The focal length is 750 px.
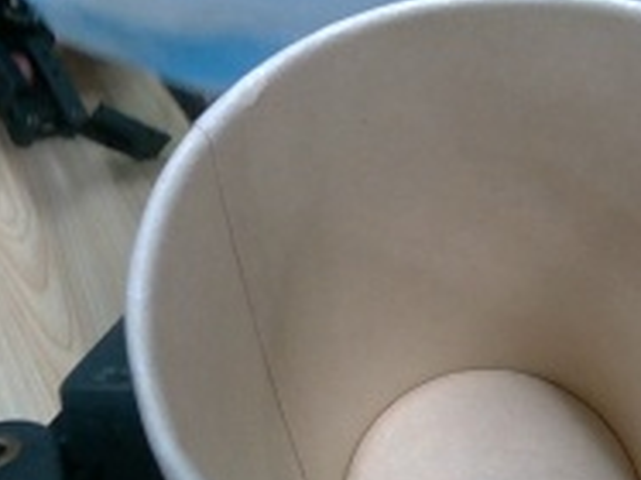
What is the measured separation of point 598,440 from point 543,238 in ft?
0.190

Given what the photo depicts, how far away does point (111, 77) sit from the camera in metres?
0.469

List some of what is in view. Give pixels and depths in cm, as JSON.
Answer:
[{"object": "cup", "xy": [550, 337], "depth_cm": 15.6}]

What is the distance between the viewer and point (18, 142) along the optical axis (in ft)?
1.264

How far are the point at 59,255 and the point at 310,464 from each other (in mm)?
297

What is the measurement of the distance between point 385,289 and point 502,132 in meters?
0.045

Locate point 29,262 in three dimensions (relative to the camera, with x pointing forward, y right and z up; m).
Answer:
(0.409, -0.147, -0.012)

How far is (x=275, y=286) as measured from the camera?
0.103 meters

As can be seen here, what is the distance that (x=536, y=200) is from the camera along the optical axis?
0.381 ft

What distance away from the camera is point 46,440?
0.073 meters

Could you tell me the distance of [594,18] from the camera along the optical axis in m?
0.084

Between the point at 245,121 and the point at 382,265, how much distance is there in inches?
2.02

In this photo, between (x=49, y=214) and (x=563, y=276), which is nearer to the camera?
(x=563, y=276)

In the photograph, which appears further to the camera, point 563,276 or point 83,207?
point 83,207

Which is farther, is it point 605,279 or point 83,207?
point 83,207

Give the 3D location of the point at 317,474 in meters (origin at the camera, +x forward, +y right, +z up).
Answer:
(0.146, 0.000, -0.046)

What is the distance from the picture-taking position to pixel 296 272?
0.355ft

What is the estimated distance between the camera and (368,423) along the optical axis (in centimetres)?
16.6
